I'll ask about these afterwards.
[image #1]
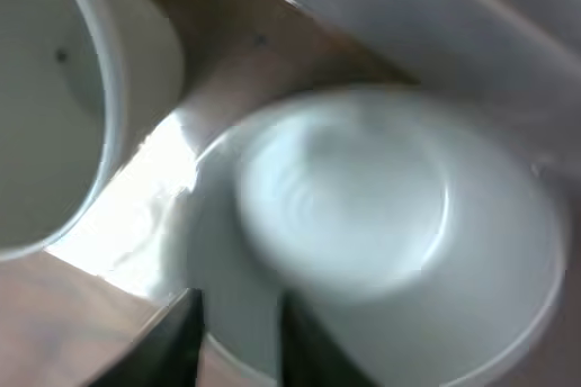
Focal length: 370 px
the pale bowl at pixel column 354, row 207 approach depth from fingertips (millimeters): 66
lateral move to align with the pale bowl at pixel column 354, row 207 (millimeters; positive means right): 49
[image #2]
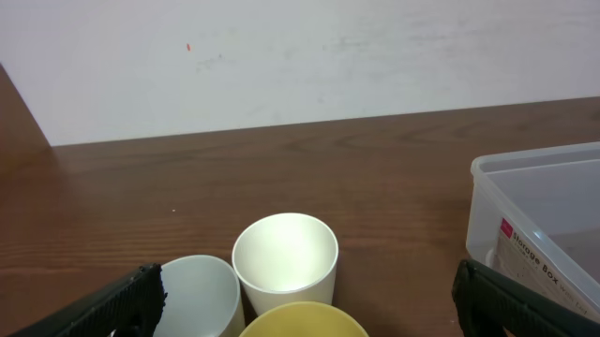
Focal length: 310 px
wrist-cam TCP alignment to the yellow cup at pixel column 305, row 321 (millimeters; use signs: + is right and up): (2, -91)
